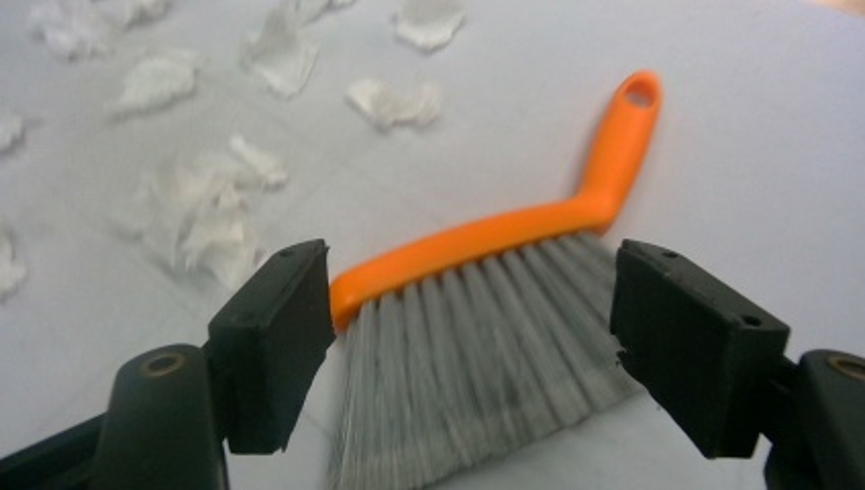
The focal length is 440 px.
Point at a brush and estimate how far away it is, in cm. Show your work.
Location: (470, 313)
Endpoints: (458, 229), (585, 414)
Size in the image = √((585 - 458)² + (414 - 229)²) = 224 px
Actual size ≈ 7.6 cm
Depth = focal length · actual size / size in the image = 440 · 7.6 / 224 = 14.9 cm
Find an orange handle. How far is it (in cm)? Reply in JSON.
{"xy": [464, 243], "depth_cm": 16.5}
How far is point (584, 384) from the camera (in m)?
0.14
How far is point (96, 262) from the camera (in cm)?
17.7
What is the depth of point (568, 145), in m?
0.22
